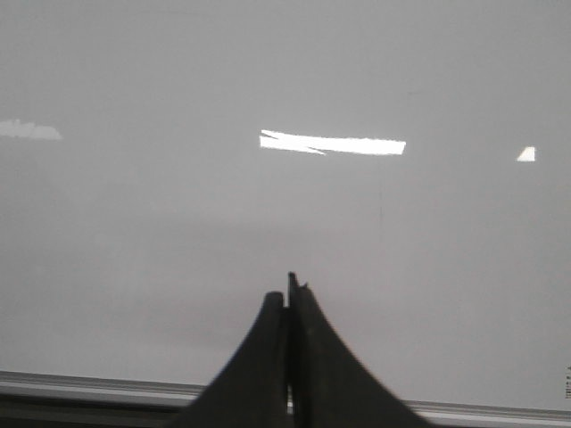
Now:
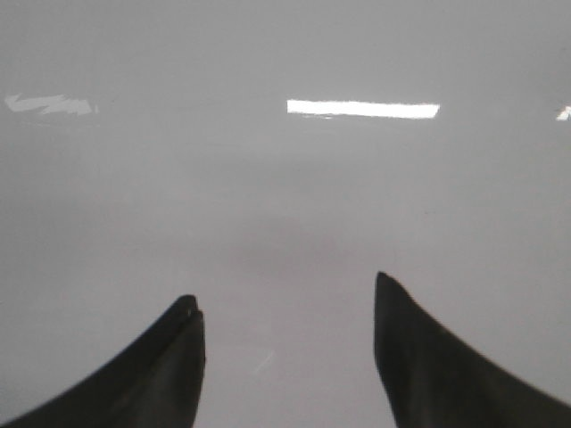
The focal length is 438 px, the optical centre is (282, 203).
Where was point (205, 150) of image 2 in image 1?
[164, 19]
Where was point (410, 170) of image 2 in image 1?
[390, 44]
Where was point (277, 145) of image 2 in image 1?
[246, 16]
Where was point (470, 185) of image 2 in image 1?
[454, 61]
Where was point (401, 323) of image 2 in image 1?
on the gripper
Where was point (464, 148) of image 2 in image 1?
[447, 21]
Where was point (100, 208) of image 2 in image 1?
[39, 84]
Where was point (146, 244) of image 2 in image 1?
[91, 127]
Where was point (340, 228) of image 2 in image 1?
[313, 110]
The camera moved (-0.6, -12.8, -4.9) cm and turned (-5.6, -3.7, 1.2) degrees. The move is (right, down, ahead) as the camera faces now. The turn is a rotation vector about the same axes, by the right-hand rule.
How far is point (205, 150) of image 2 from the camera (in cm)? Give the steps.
Same point in image 1: (164, 19)
Lens distortion: small
Without the rotation = (164, 19) rotated by (5.6, 3.7, -1.2) degrees = (185, -28)
Shift in y = -28 - 150 = -178 px
Pixels from centre = -28 - 203 = -231 px
Depth = (focal length × move down - pixels from centre × move ahead) / shift = (438 × (-12.8) - (-231) × (-4.9)) / (-178) = (-5606.4 - 1131.9) / (-178) = -6738.3 / (-178) = 37.9 cm
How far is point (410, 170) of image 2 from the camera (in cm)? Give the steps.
Same point in image 1: (390, 44)
Lens distortion: small
Without the rotation = (390, 44) rotated by (5.6, 3.7, -1.2) degrees = (422, -13)
Shift in y = -13 - 170 = -183 px
Pixels from centre = -13 - 203 = -216 px
Depth = (focal length × move down - pixels from centre × move ahead) / shift = (438 × (-12.8) - (-216) × (-4.9)) / (-183) = (-5606.4 - 1058.4) / (-183) = -6664.8 / (-183) = 36.4 cm
